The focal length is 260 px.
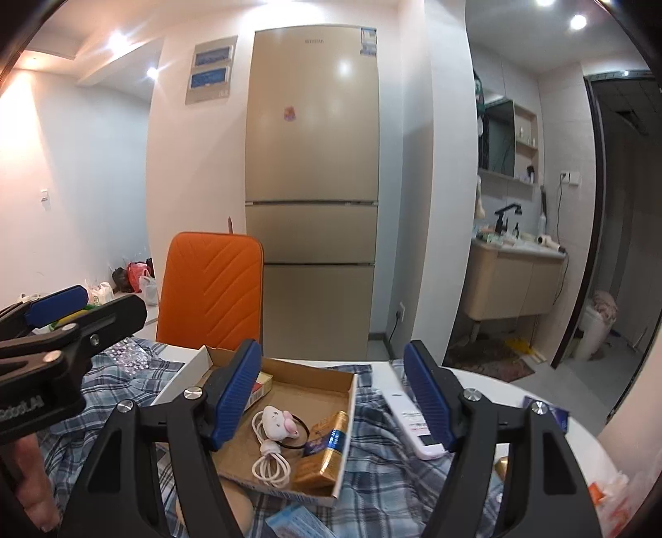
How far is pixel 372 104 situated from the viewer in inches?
32.20

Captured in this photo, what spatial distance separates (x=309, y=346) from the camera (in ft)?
3.81

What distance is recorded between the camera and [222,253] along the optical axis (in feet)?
1.90

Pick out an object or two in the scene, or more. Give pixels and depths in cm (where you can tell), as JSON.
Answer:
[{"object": "white remote-like bar", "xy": [411, 422], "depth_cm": 26.3}, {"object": "thin black hair ring", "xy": [301, 432]}]

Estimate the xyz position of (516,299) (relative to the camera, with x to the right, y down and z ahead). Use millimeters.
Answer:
(1087, 134, 1190)

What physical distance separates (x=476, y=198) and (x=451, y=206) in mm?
170

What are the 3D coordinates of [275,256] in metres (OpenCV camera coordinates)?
(-0.221, -0.081, 1.010)

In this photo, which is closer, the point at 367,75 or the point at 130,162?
the point at 367,75

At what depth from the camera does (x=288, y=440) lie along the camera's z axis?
10.26 inches

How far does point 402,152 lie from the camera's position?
1.36 meters

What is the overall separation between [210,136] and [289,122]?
2.574 ft

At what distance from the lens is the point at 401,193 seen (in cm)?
144.6

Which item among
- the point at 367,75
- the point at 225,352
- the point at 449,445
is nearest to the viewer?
the point at 449,445

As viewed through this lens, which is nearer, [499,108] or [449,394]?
[449,394]

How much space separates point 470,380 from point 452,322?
96.8 centimetres

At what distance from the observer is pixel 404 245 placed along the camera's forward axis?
1.41 metres

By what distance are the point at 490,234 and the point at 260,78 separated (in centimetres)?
126.4

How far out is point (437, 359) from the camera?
4.343 ft
